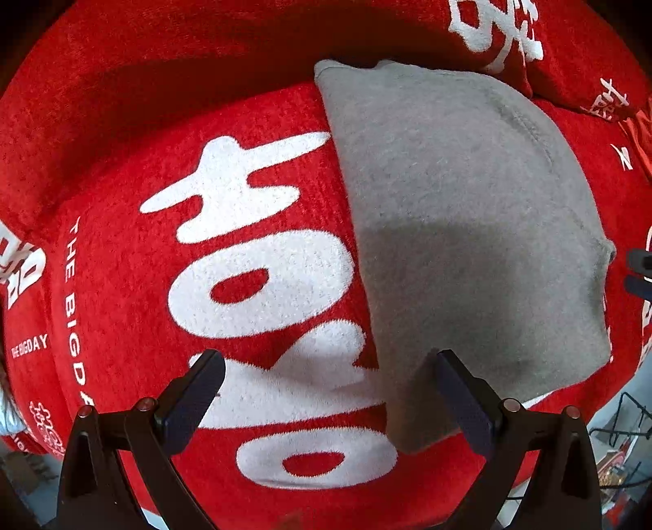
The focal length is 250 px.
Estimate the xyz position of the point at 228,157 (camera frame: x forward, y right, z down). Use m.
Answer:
(0.235, -0.108, -0.125)

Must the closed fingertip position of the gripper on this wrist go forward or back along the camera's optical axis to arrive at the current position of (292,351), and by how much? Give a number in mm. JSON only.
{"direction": "forward", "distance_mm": 75}

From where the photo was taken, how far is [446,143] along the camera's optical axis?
18.0 centimetres

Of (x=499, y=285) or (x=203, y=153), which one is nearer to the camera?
(x=499, y=285)

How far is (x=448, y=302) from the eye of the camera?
0.154m

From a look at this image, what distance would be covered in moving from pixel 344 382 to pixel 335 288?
0.080 m

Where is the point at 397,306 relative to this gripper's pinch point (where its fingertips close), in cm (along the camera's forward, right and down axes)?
(2.9, 4.5, -1.3)

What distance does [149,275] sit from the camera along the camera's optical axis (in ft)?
0.742

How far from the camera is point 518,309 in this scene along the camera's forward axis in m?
0.149

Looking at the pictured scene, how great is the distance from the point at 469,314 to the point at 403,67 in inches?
10.63

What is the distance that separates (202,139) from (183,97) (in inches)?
2.54

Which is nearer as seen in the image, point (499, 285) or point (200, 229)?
point (499, 285)

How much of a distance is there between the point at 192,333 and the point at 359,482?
22.0cm

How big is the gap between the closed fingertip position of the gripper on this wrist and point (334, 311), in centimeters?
7.6

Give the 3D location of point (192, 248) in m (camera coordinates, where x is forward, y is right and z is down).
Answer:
(0.226, -0.137, -0.025)

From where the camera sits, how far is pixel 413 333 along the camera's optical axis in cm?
15.4

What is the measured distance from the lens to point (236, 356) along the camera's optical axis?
8.18 inches

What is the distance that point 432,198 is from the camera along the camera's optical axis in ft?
0.558

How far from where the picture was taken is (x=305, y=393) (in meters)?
0.200

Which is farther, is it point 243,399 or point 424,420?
point 243,399

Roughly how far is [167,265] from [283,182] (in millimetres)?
148

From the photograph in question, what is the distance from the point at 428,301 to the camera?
0.156m

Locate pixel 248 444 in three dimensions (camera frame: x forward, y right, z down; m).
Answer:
(0.194, -0.078, 0.166)

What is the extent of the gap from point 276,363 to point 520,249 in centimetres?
22.6

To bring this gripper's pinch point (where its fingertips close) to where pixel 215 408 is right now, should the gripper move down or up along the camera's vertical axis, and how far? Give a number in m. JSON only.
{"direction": "down", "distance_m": 0.097}
